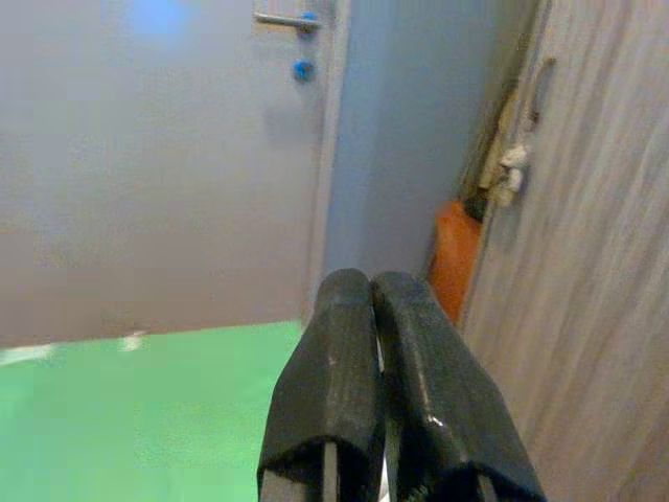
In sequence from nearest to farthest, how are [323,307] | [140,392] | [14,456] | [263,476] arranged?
1. [263,476]
2. [323,307]
3. [14,456]
4. [140,392]

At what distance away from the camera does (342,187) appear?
3.406 ft

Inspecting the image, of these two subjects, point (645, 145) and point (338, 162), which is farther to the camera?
point (338, 162)

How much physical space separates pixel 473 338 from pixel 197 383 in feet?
1.937

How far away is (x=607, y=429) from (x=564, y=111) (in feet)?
1.625

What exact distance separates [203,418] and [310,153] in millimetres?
672

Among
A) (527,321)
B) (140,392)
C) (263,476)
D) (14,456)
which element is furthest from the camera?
(527,321)

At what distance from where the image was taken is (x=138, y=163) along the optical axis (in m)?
0.844

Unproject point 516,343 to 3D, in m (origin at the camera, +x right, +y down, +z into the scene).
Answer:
(0.327, 0.169, 0.780)

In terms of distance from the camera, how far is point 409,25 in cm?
94.1

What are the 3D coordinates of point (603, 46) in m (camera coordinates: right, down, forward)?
(0.379, -0.295, 0.606)

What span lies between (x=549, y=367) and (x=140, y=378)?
634 mm

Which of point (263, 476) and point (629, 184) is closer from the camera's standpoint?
point (263, 476)

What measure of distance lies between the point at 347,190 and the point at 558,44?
0.530 meters

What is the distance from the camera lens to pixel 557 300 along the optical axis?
69.9 cm

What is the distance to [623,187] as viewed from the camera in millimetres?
591

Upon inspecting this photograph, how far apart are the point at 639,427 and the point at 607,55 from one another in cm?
53.3

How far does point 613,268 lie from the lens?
24.17 inches

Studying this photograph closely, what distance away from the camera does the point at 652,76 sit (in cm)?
55.2

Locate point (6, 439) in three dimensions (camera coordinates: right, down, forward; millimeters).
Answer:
(-297, 168, 379)

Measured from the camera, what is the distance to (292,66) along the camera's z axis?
883 mm

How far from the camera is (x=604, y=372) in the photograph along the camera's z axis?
0.640 metres

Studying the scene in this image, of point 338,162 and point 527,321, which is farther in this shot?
point 338,162
